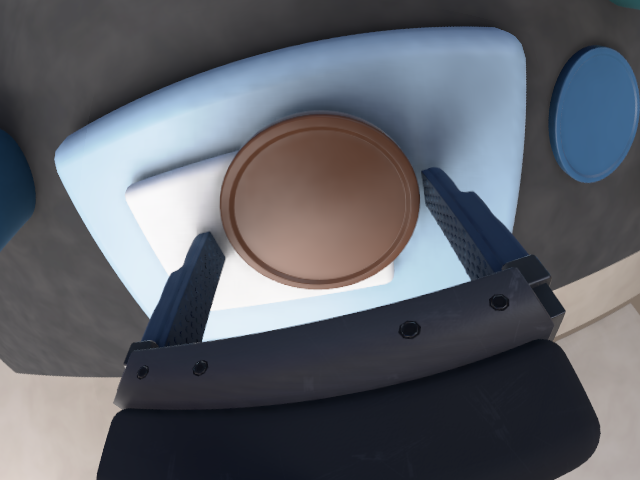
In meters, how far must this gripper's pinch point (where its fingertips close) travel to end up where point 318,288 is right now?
0.042

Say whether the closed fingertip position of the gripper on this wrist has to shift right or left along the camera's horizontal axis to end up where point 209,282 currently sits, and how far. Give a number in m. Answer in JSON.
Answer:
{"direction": "left", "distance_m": 0.051}

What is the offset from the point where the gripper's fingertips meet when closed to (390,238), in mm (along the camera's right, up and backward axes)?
(38, -11, 0)

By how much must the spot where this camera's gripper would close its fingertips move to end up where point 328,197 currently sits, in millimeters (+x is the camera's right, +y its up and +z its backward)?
(6, 8, 14)

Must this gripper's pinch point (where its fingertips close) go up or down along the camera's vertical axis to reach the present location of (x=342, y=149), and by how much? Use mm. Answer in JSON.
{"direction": "up", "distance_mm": 26}

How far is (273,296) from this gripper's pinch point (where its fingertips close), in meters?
0.062

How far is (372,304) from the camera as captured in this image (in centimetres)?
21.4

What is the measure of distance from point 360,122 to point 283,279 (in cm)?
9.1

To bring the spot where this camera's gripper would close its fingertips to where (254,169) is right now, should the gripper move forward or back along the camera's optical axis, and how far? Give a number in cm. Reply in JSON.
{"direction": "back", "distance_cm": 2.4}

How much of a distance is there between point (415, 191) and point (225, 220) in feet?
0.297

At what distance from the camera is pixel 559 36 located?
130 mm

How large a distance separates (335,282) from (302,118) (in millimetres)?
90

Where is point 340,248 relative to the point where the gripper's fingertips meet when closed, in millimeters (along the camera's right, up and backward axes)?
(12, -16, -3)

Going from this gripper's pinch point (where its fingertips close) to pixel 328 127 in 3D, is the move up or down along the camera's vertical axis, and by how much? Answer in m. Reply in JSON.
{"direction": "up", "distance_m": 0.034}

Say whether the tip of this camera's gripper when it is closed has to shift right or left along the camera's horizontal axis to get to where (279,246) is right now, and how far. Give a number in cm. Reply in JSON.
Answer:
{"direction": "left", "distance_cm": 1.8}

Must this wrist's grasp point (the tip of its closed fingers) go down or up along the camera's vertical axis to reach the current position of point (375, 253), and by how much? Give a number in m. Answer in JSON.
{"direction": "down", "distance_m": 0.019}

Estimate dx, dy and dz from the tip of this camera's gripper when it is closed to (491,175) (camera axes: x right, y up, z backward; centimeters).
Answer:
(10.1, 2.5, -0.2)

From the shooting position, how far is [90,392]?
1.411m

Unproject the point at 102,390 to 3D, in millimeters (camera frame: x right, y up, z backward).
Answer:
(-1439, -996, -1513)

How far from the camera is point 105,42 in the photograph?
0.427 ft
